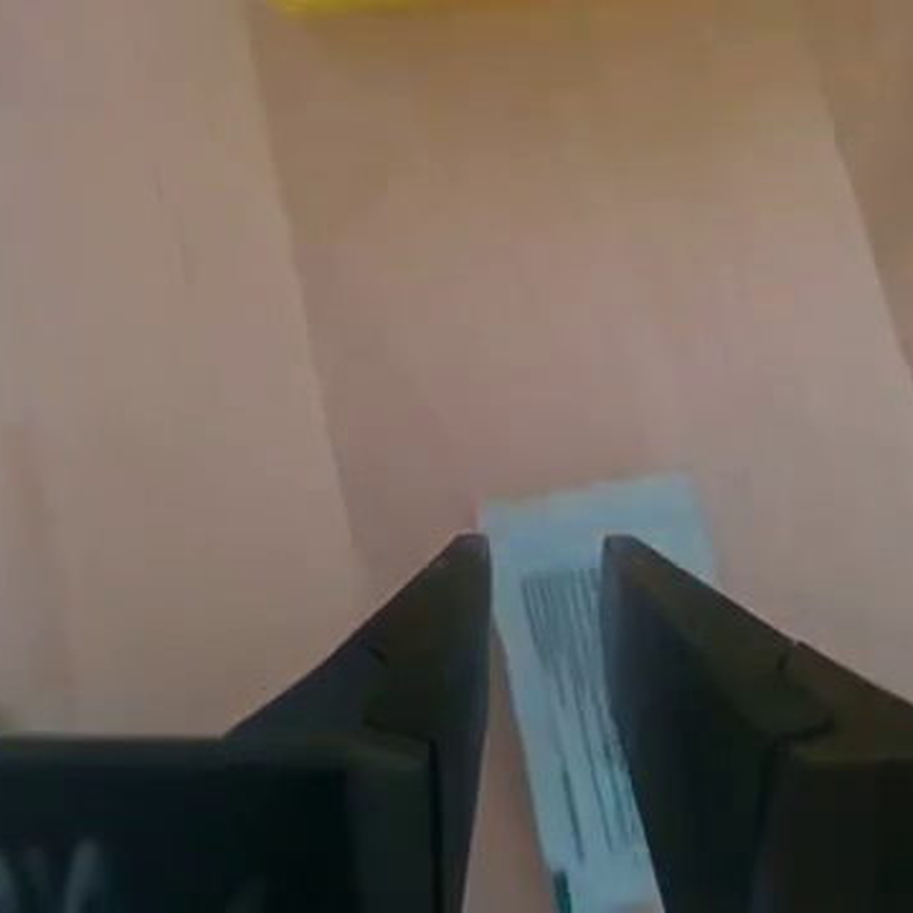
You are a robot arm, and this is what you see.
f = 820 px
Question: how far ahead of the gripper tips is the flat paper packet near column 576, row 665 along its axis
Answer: 7 millimeters

